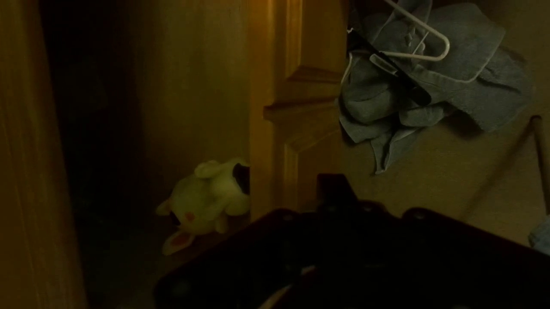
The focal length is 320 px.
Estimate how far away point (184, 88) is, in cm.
31.5
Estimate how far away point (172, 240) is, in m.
0.322
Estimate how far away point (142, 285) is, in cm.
27.6
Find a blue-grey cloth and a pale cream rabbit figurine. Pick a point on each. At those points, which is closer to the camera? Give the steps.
Blue-grey cloth: at (476, 83), depth ≈ 60.9 cm
Pale cream rabbit figurine: at (209, 198), depth ≈ 27.4 cm
Depths: 27.4 < 60.9
Closer: pale cream rabbit figurine
